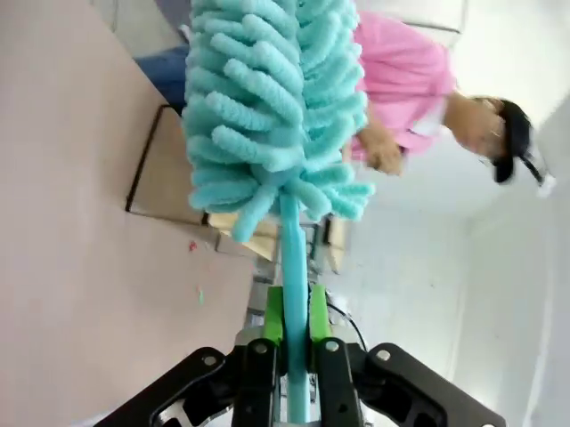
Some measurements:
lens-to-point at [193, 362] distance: 0.09 m
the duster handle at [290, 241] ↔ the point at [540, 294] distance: 2.45 m
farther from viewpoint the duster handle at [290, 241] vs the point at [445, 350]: the point at [445, 350]
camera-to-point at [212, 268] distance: 0.90 m
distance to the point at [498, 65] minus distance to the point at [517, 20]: 0.36 m
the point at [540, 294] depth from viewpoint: 1.76 m
